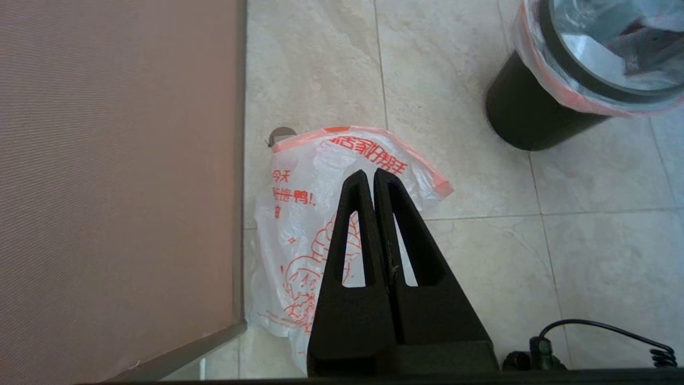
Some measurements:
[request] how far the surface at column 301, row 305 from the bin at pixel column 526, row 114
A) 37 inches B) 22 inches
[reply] B
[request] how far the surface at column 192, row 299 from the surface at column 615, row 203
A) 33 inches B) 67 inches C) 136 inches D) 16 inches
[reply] A
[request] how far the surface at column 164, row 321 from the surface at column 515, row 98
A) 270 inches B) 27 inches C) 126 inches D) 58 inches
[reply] B
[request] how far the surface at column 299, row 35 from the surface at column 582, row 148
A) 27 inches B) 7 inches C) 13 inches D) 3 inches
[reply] A
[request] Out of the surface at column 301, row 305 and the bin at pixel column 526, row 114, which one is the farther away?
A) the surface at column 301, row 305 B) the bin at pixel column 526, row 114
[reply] B
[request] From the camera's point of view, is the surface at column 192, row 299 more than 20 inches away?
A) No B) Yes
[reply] A
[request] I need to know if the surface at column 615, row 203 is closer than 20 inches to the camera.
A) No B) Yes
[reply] A
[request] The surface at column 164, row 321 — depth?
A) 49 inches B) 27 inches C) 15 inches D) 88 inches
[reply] C
